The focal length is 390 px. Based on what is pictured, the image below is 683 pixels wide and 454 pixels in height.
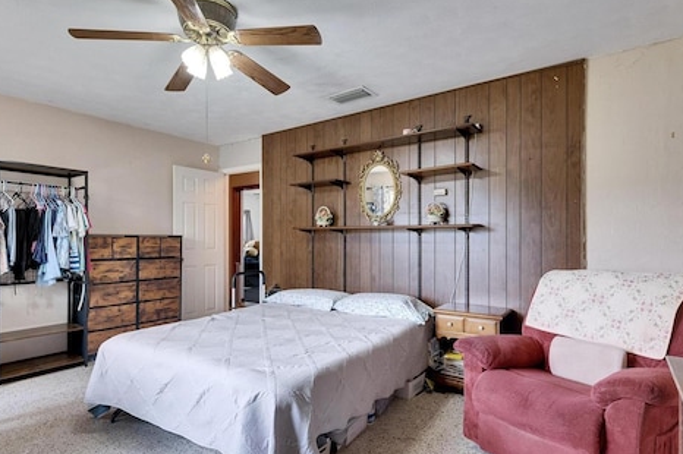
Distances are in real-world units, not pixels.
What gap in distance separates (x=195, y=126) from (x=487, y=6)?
138 inches

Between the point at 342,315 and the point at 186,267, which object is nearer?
the point at 342,315

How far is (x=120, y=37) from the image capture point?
77.3 inches

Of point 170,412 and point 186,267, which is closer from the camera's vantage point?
point 170,412

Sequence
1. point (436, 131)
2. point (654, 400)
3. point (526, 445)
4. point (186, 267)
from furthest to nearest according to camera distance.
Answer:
1. point (186, 267)
2. point (436, 131)
3. point (526, 445)
4. point (654, 400)

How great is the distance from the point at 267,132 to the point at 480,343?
364cm

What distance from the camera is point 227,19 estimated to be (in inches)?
86.6

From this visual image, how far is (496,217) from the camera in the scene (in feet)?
11.0

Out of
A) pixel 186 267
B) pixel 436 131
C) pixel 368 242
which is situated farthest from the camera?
pixel 186 267

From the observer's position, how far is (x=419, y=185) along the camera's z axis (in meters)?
3.78

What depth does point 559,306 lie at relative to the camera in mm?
2595

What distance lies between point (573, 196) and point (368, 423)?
2.26 m

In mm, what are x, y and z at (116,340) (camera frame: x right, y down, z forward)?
(-1455, 734, 2469)

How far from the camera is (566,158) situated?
308 cm

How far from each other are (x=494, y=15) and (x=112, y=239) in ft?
12.6

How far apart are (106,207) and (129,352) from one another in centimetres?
261

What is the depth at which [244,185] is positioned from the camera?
582 cm

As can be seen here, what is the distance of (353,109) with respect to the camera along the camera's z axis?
4.08 meters

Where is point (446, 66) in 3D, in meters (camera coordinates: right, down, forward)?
(0.81, -1.25, 3.10)

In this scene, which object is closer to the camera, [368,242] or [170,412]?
[170,412]

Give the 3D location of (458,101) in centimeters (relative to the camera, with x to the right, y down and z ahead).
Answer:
(104, -112, 358)

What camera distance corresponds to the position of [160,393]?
2096 millimetres

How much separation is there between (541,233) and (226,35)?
268cm
